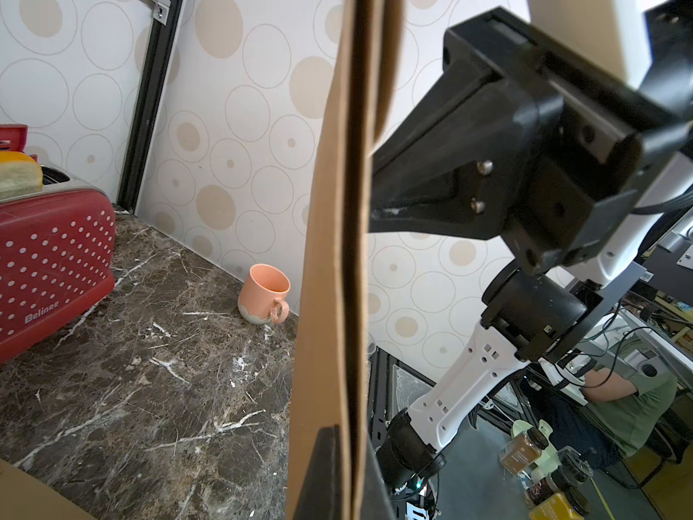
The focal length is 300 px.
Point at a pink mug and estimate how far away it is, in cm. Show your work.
Position in the image: (264, 292)
Endpoints: (263, 323), (265, 264)
Size in the image = √((265 − 263)² + (323 − 264)²) = 59 px
True size ≈ 11.8 cm
Distance from the camera = focal length × true size ÷ size in the image = 300 × 11.8 ÷ 59 = 60.0 cm
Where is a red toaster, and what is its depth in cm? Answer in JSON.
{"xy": [4, 281], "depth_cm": 32.3}
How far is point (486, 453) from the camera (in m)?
0.697
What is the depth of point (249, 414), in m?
0.483
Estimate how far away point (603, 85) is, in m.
0.099
